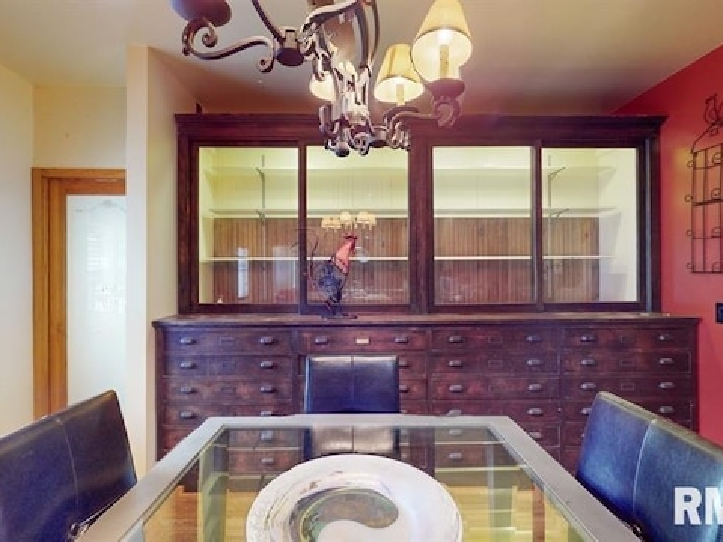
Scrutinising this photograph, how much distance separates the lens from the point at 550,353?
289cm

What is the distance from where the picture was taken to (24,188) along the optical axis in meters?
3.20

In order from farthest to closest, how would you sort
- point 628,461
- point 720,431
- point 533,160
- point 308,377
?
point 533,160 → point 720,431 → point 308,377 → point 628,461

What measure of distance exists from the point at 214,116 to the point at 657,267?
3.15 meters

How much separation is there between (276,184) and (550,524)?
2.78 metres

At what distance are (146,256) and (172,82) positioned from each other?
1.21 meters

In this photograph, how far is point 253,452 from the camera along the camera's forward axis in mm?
1699

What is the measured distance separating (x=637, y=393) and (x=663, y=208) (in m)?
1.25

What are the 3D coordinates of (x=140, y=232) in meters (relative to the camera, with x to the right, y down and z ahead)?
(-1.29, -0.23, 2.70)

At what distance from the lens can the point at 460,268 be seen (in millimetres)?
3416

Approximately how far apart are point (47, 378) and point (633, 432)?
3659mm

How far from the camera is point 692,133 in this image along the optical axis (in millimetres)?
2888

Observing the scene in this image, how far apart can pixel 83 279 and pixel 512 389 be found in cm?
311

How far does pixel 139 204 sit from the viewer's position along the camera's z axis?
106 inches

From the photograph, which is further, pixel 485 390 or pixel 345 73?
pixel 485 390

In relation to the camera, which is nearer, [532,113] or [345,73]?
[345,73]

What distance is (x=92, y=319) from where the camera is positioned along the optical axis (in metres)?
3.43

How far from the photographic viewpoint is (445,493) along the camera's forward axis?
1.21 m

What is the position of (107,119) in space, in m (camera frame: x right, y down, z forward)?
(-1.83, -1.09, 3.33)

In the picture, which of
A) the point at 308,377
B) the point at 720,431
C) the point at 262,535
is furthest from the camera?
the point at 720,431

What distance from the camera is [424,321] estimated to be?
113 inches

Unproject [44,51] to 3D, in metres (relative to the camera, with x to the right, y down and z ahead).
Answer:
(-1.91, -1.32, 2.78)

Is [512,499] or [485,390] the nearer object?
[512,499]
